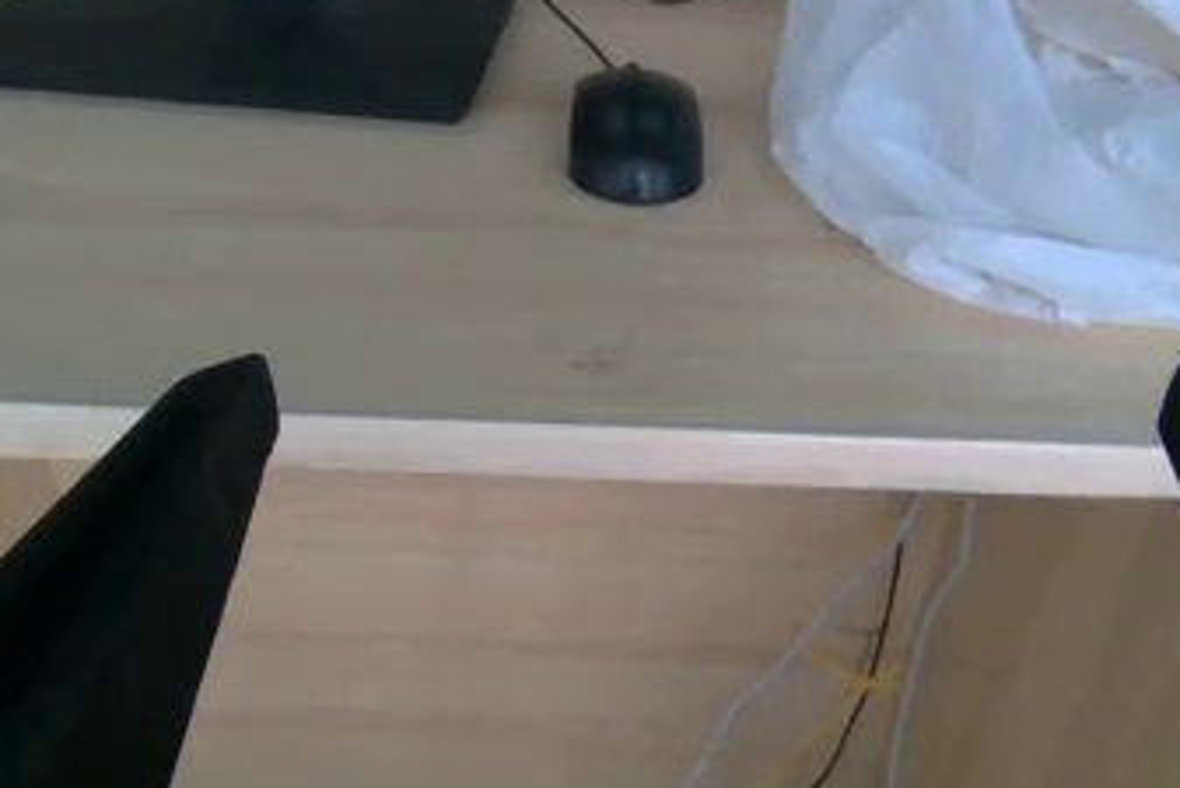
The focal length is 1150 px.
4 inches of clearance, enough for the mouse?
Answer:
yes
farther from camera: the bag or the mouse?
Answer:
the mouse
